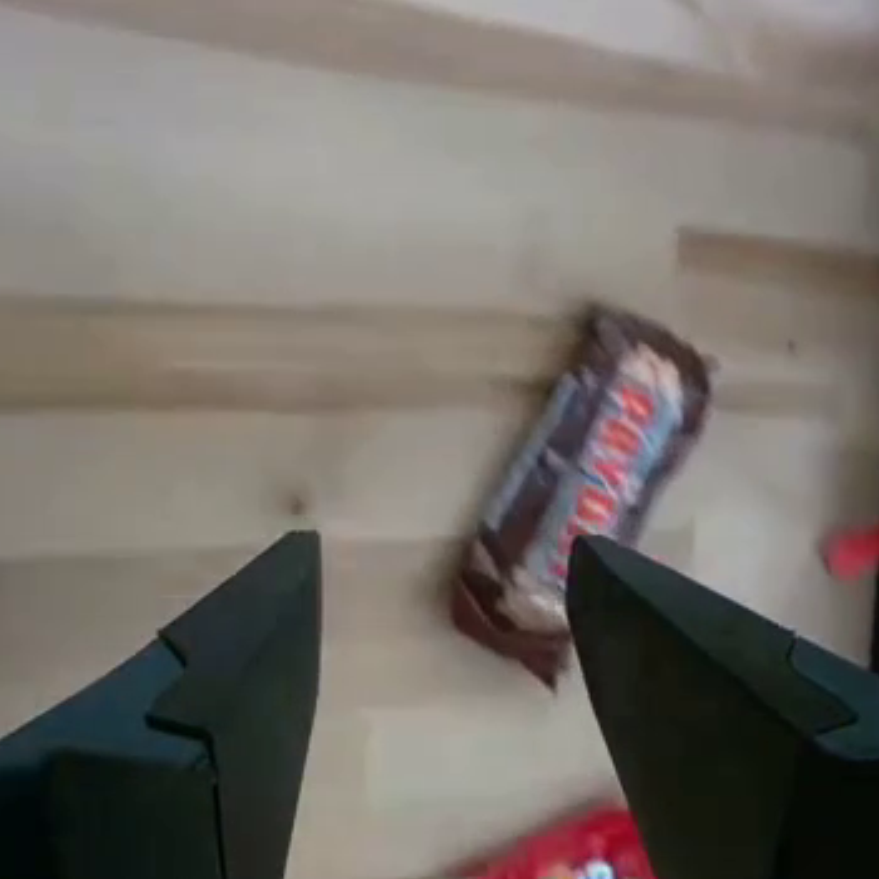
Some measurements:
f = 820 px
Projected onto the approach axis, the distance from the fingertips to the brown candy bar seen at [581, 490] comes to 9.3 centimeters.
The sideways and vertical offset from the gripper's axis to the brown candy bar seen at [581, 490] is 3.7 centimeters to the right and 2.9 centimeters down.
